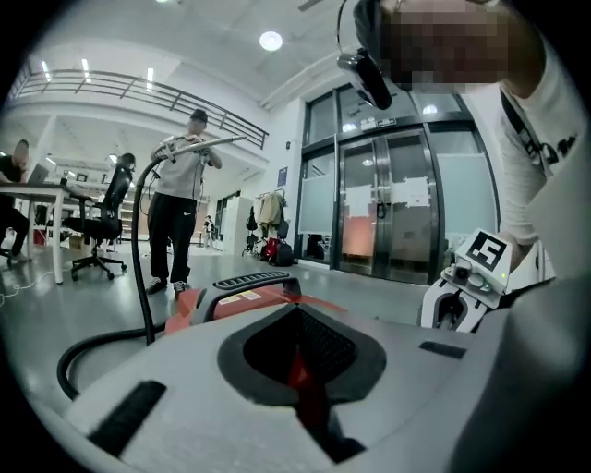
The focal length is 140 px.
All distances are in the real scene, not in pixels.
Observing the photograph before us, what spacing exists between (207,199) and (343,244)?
7.466 meters

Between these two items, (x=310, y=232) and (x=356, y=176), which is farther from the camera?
(x=310, y=232)

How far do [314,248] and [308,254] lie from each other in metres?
0.201

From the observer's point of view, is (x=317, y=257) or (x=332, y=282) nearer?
(x=332, y=282)

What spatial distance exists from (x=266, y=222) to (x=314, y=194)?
1.229m

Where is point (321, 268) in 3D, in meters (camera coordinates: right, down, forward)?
(0.507, 0.644, 2.639)

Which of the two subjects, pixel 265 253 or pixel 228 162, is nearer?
pixel 265 253

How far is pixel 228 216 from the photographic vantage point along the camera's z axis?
402.8 centimetres

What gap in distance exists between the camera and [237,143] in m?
2.912

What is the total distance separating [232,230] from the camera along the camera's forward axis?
12.307ft

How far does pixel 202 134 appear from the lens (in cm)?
231.2

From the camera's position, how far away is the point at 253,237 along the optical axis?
3312 mm

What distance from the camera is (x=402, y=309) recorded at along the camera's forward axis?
0.895 m

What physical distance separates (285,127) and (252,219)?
2697 mm

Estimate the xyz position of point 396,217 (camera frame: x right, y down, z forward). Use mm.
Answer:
(1566, -276, 1880)

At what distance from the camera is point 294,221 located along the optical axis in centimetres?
316.3

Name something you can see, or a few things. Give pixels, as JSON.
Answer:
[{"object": "office chair", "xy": [101, 231]}]

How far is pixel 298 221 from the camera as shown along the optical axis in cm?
324.5
